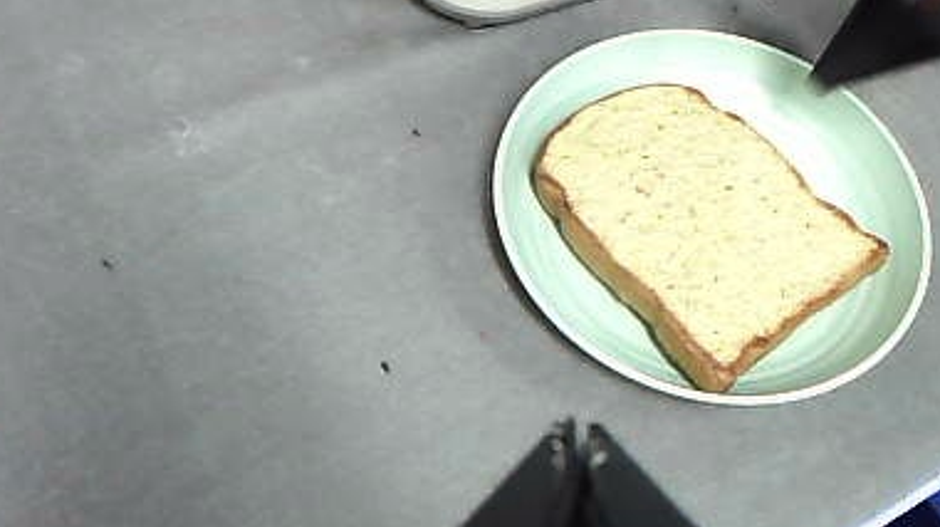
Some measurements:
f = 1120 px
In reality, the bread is fourteen centimetres wide.
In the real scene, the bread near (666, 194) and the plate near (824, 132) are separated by ten centimetres, point to point.
